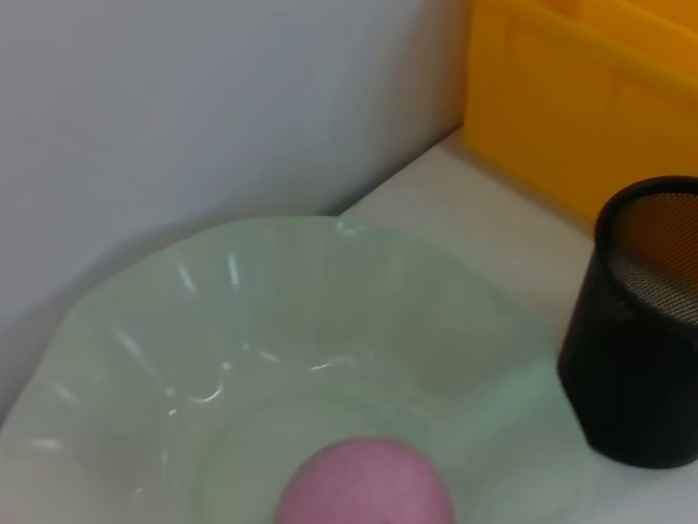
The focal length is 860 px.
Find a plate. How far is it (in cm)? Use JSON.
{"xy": [268, 340], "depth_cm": 41.2}
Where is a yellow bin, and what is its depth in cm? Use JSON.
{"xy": [603, 91], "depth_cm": 41.6}
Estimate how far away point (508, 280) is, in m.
0.457
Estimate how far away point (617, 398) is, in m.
0.362
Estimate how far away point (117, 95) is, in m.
0.333
